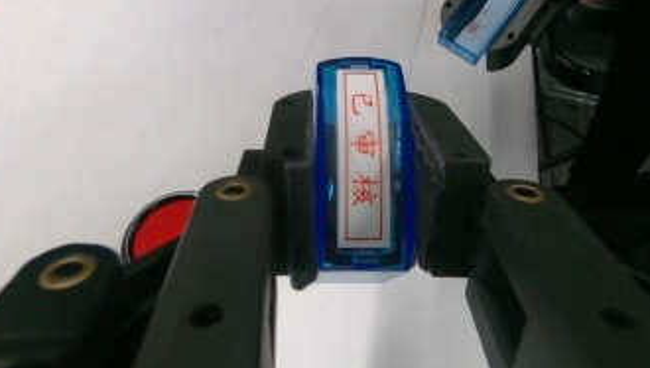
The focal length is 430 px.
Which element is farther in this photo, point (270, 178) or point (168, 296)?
point (270, 178)

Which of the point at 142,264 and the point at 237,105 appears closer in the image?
the point at 142,264

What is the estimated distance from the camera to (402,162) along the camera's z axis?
9.9cm

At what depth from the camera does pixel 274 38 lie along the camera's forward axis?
381 mm

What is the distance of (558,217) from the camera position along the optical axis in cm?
7.3

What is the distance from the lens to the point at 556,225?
71 millimetres

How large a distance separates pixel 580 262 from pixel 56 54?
1.344ft

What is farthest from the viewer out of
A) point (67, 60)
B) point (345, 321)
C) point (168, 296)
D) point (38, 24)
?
point (38, 24)

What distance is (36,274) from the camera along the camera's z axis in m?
0.061

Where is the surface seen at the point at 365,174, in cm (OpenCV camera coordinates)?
(0.9, -0.2, 9.9)

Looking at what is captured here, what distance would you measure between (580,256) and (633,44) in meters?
0.374

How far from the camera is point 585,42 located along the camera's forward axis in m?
0.781

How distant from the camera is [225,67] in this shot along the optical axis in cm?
35.6

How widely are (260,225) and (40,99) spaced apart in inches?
13.21

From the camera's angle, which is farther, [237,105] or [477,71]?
[477,71]

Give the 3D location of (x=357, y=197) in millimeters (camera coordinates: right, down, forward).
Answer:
(7, 3, 98)

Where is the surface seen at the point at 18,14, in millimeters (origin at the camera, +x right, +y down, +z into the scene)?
(-277, -153, 379)

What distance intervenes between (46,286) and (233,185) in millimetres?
34

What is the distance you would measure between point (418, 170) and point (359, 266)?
0.026 meters

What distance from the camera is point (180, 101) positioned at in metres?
0.331

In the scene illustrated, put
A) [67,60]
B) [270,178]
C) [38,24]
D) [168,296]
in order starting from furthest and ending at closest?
1. [38,24]
2. [67,60]
3. [270,178]
4. [168,296]

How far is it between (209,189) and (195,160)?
0.232 meters

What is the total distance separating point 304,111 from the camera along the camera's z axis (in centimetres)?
10.4
